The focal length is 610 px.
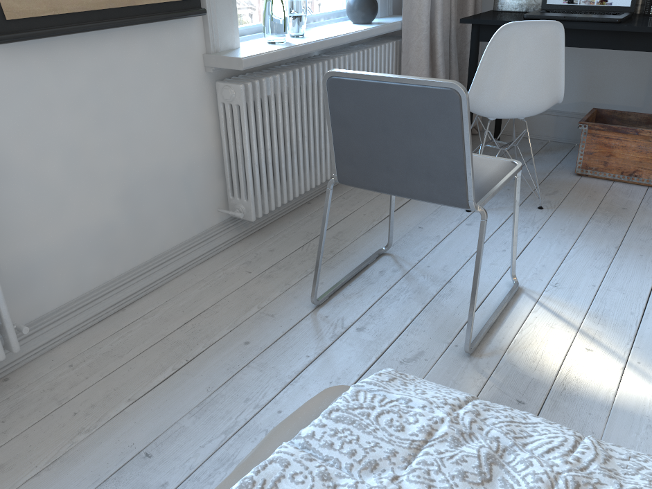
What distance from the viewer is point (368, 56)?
2.98 metres

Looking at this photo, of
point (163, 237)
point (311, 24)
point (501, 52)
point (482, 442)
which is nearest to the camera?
point (482, 442)

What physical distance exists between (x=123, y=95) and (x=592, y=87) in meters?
2.72

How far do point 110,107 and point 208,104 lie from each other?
448 mm

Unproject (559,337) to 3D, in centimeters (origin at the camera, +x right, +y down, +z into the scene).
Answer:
(72, 29, 189)

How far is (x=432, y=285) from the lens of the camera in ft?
7.20

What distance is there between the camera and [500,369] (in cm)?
175

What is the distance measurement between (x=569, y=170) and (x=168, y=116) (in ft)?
7.05

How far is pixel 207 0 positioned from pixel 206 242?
891 mm

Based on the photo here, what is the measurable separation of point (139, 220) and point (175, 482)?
1035 mm

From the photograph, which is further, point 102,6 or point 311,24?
point 311,24

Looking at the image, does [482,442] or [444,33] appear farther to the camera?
[444,33]

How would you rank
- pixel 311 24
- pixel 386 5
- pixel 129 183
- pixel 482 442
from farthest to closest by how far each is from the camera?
pixel 386 5, pixel 311 24, pixel 129 183, pixel 482 442

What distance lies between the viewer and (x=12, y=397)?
5.58 ft

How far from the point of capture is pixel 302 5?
2530 millimetres

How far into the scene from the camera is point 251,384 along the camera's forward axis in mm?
1722

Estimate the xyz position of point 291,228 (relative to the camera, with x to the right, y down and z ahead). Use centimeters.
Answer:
(-15, -7, 268)

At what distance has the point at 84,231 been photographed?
1985 millimetres

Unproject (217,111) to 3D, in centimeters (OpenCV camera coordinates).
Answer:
(-42, -51, 238)

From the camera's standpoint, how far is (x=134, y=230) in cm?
216

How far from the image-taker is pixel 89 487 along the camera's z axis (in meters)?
1.40

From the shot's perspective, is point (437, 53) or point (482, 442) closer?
point (482, 442)

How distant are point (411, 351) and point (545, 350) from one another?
403mm
